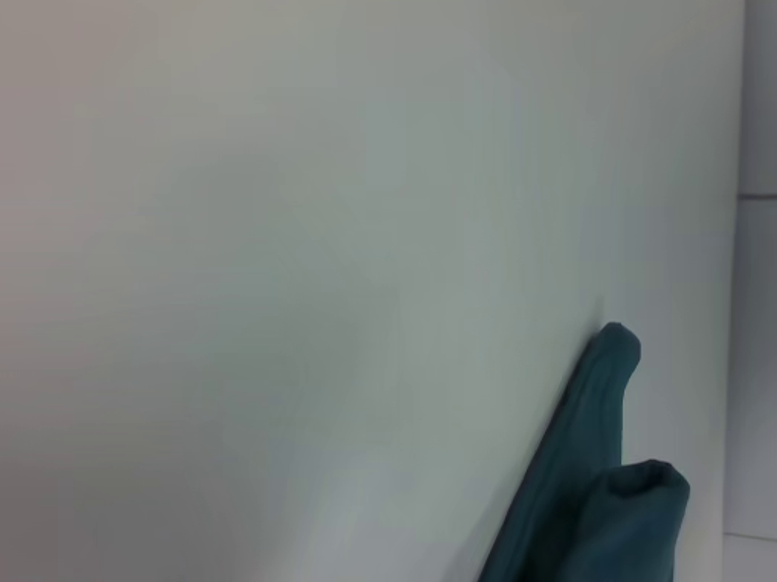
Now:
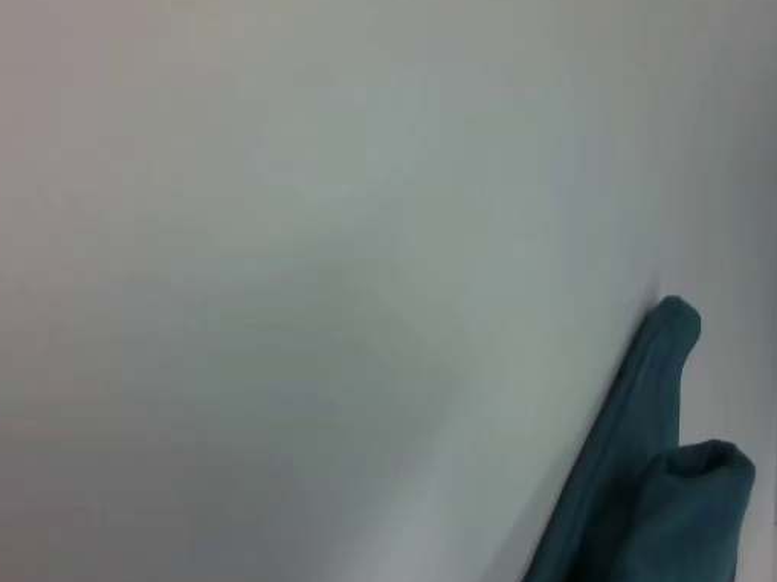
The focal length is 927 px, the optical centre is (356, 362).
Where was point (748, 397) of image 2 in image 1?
[695, 413]
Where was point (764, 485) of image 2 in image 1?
[711, 498]
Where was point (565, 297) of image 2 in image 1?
[510, 324]
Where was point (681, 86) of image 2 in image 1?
[625, 119]
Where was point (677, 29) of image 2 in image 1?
[620, 67]
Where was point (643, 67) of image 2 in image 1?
[586, 105]
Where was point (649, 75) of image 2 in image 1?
[592, 112]
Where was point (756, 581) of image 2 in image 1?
out of view
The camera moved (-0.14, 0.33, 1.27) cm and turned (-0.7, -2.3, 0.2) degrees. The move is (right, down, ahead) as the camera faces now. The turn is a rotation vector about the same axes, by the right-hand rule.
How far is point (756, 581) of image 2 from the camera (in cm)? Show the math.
In image 1: out of view, so can't triangulate
Depth by eye: about 89.7 cm
